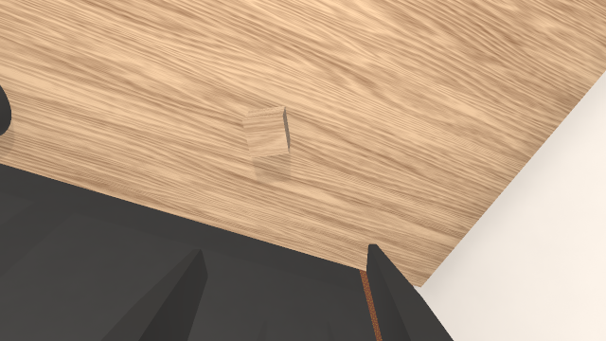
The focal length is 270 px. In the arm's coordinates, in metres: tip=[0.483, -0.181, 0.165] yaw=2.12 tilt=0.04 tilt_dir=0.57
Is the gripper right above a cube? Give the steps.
Cube: at (267, 132)
Going straight down, the gripper lands at: (295, 128)
Offset right in the image ≈ -0.023 m
Offset up in the image ≈ 0.008 m
Image right, in the arm's axes = (cos(yaw), sin(yaw)) = (cos(2.12), sin(2.12)) = (-0.522, 0.853)
Image up, in the arm's axes = (-sin(yaw), cos(yaw)) = (-0.853, -0.522)
Move = offset right × image right + offset up × image up = -0.023 × (-0.522, 0.853) + 0.008 × (-0.853, -0.522) = (0.005, -0.024) m
Target = tip + move = (0.483, -0.181) + (0.005, -0.024) = (0.488, -0.205) m
Length of the move = √(0.005² + (-0.024)²) = 0.025 m
Lined up (within 0.02 m)? 0.025 ≥ 0.02, so no
